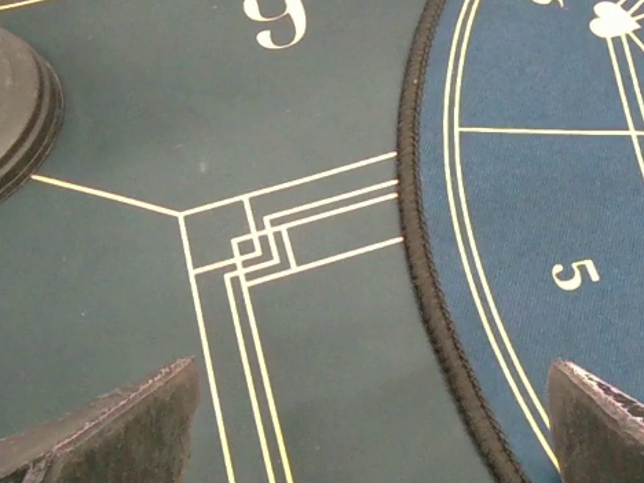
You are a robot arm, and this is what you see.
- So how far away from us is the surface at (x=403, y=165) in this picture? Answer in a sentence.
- The surface at (x=403, y=165) sits about 24.7 cm away.
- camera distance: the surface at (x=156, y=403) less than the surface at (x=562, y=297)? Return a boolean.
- true
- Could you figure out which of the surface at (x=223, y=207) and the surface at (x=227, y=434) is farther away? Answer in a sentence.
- It's the surface at (x=223, y=207).
